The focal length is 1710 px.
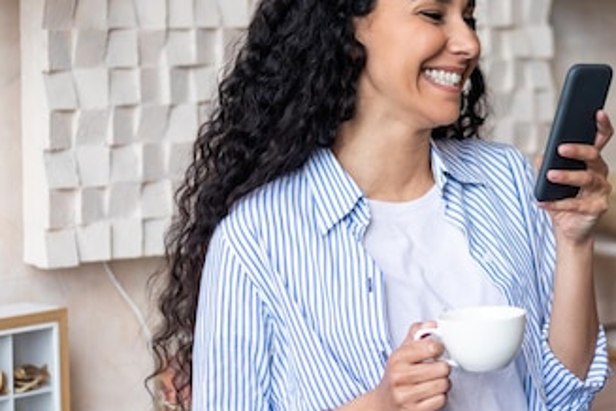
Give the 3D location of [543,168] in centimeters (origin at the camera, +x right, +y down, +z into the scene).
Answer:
(26, -4, 185)

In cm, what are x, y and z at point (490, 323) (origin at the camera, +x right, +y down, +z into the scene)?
(18, 11, 163)

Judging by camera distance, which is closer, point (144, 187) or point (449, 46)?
point (449, 46)

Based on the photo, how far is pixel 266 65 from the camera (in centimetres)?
192

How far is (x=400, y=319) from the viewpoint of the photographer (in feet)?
6.06

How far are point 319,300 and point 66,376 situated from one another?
1.67ft

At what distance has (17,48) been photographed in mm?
2256

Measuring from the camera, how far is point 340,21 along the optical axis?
187cm

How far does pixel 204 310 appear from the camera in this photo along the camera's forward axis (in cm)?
183

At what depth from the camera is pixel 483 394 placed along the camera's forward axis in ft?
6.11

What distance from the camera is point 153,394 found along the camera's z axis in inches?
90.1

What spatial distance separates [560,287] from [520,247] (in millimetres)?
75

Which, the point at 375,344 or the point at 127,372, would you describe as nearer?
the point at 375,344

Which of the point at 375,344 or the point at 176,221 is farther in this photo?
the point at 176,221

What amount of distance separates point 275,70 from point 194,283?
10.6 inches

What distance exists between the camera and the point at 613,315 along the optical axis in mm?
3093

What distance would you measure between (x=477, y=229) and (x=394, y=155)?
0.42 ft

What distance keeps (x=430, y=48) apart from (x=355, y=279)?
0.86 ft

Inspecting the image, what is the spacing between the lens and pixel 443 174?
6.38ft

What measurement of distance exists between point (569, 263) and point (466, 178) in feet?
0.52

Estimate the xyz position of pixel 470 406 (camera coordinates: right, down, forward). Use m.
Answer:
(0.18, 0.22, 1.86)
